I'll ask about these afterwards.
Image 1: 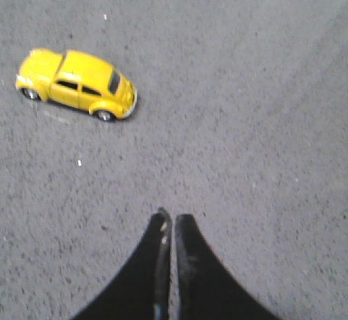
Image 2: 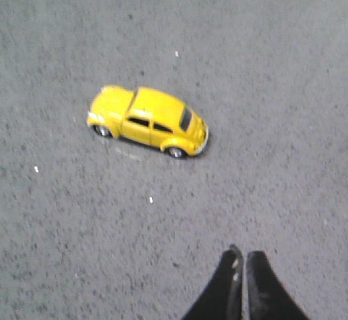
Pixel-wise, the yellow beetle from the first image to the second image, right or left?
Right.

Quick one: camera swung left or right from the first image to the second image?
Left.

